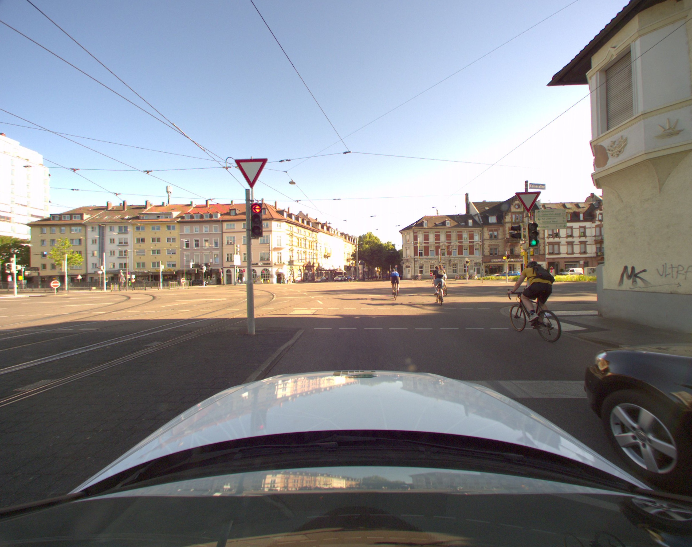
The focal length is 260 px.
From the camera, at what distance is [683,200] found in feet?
18.7

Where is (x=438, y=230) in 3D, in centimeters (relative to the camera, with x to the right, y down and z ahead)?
(1942, -909, 5757)

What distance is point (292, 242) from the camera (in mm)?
62881

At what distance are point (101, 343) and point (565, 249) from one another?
242 ft

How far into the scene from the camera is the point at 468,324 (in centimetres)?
743

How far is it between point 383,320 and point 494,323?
127 inches

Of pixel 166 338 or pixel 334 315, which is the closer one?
pixel 166 338

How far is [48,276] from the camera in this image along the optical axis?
58.8 metres

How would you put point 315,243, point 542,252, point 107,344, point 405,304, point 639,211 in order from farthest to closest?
point 315,243
point 542,252
point 405,304
point 639,211
point 107,344

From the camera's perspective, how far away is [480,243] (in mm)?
57026

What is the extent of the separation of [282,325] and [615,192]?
9.90 meters

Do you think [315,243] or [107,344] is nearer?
[107,344]

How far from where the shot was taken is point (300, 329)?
6986mm

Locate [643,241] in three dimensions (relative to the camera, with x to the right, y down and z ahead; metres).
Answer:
(7.36, -0.75, 6.51)

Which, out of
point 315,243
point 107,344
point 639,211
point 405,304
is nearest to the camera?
point 107,344

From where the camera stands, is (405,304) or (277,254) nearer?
(405,304)

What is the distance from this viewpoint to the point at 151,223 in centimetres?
5847

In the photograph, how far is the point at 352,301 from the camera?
13439mm

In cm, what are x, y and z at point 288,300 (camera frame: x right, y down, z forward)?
(-339, 153, 1407)

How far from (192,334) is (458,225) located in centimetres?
5931

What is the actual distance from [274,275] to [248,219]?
53545 millimetres

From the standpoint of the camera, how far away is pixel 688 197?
18.4 feet

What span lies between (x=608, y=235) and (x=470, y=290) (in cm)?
1188
